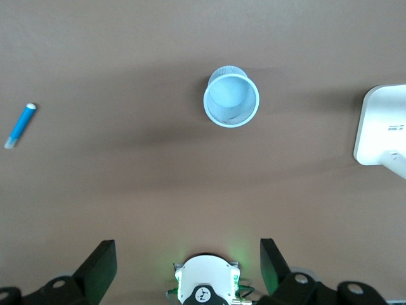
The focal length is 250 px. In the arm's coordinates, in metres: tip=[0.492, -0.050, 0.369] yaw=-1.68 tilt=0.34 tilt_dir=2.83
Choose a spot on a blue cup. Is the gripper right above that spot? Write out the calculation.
Blue cup: pixel (231, 96)
Spot straight below the gripper: (208, 117)
Offset right in the image ≈ 0.042 m
Offset up in the image ≈ 0.015 m
Image right, in the arm's axes = (cos(yaw), sin(yaw)) = (cos(-1.68), sin(-1.68)) = (-0.109, -0.994)
Image up, in the arm's axes = (-sin(yaw), cos(yaw)) = (0.994, -0.109)
Move = offset right * image right + offset up * image up = 0.042 * (-0.109, -0.994) + 0.015 * (0.994, -0.109) = (0.010, -0.043) m
New position = tip + move = (0.492, -0.050) + (0.010, -0.043) = (0.502, -0.093) m
Distance to move = sqrt(0.010^2 + (-0.043)^2) = 0.044 m
Lined up (within 0.02 m)? 0.044 >= 0.02, so no
